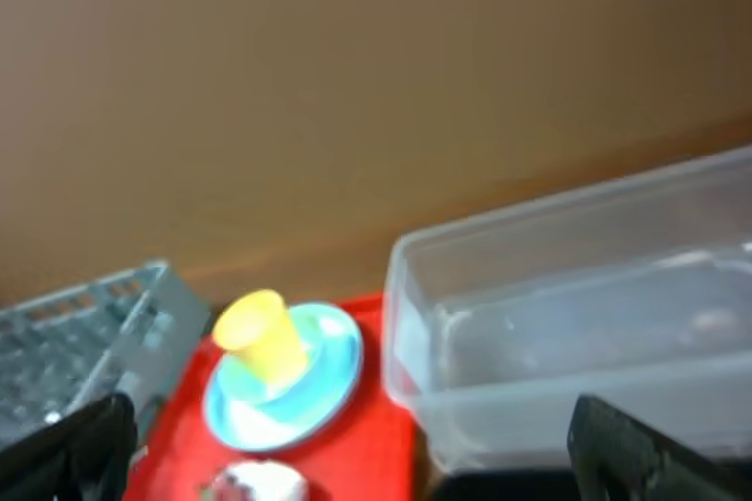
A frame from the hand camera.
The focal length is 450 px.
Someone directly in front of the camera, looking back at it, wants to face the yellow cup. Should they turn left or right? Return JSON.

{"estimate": "right"}

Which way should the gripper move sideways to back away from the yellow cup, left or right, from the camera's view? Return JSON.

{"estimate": "right"}

